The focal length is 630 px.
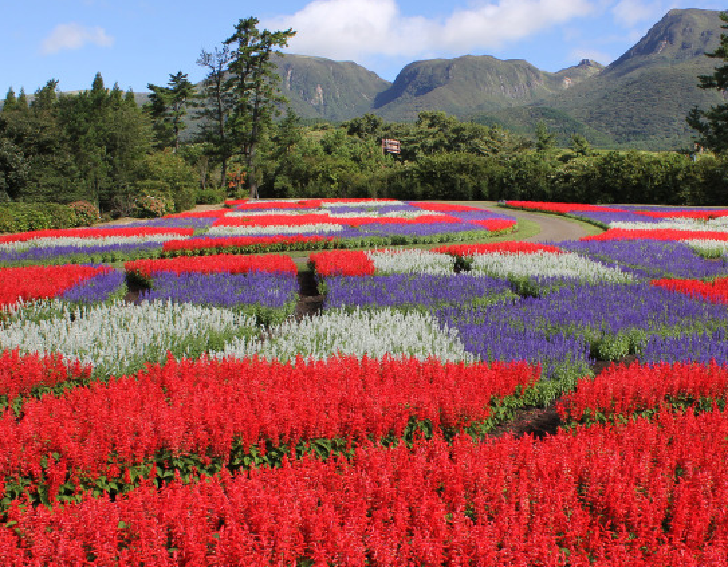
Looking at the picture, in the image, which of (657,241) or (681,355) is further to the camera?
(657,241)

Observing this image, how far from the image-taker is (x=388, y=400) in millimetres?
5569

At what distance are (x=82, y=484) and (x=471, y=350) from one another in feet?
14.7

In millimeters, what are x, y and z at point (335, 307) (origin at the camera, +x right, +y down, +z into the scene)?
(-460, 409, 10862)

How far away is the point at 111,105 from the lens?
48643mm

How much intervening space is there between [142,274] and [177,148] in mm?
60265

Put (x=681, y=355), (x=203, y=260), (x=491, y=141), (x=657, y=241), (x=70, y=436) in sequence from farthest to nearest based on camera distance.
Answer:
(x=491, y=141)
(x=657, y=241)
(x=203, y=260)
(x=681, y=355)
(x=70, y=436)

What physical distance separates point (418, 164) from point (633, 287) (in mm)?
47148

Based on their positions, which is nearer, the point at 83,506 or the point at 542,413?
the point at 83,506

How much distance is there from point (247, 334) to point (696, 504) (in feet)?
20.7

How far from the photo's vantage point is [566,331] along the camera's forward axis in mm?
8524

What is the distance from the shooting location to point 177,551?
3421 mm

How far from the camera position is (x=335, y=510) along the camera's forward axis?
12.7ft

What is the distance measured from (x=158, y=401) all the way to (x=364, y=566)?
9.42ft

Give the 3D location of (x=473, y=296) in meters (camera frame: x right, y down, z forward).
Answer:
(1.99, 0.24, 11.21)

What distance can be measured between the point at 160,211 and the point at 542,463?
116 ft

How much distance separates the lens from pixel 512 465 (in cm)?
419

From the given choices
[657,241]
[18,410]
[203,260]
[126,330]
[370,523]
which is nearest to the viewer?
[370,523]

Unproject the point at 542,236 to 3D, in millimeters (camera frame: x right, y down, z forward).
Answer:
(7427, -1955, 25646)

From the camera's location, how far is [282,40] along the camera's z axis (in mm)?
55623

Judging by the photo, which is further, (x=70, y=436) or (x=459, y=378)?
(x=459, y=378)

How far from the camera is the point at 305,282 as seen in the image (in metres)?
15.7

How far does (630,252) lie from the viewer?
16.8m
